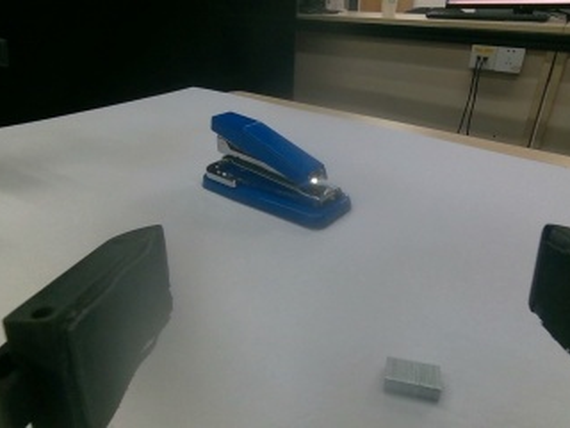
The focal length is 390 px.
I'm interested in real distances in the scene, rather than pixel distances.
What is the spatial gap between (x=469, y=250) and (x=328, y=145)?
0.23m

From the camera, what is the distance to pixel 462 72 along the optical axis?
4.471 ft

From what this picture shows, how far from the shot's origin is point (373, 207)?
1.021 feet

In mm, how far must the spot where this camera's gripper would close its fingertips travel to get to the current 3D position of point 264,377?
97

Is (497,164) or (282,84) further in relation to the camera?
(282,84)

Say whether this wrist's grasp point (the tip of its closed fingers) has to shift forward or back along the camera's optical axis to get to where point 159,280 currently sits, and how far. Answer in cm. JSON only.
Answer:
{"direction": "back", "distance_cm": 2.7}

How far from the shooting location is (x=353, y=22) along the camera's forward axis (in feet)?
5.00

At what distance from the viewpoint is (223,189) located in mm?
332

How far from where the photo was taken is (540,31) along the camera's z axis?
1179 millimetres

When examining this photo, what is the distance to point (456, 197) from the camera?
32.3cm

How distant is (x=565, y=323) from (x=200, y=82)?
3.769ft

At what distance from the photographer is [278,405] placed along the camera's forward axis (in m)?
0.16

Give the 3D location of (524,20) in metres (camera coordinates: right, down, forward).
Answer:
(0.795, -0.643, 1.218)

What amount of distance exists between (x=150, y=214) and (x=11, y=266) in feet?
0.30

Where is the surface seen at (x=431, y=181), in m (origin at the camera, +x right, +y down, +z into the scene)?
(0.137, -0.031, 0.350)

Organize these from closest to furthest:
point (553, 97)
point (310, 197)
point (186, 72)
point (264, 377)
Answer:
point (264, 377) → point (310, 197) → point (186, 72) → point (553, 97)

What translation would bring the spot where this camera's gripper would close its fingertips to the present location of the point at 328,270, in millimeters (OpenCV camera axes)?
(10, 29, 132)

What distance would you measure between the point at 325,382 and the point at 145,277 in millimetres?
123

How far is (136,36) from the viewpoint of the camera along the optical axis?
3.022 feet

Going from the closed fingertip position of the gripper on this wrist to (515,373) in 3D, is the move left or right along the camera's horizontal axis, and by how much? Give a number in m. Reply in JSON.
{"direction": "right", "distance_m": 0.089}

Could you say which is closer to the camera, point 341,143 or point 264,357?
point 264,357

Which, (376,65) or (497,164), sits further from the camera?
(376,65)

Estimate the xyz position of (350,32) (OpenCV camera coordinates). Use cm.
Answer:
(26.5, -73.4, 155.0)

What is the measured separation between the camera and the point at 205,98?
2.104 ft

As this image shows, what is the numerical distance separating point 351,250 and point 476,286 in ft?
0.26

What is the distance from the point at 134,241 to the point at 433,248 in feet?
0.73

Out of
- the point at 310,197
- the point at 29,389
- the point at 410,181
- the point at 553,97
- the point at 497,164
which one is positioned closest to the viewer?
the point at 29,389
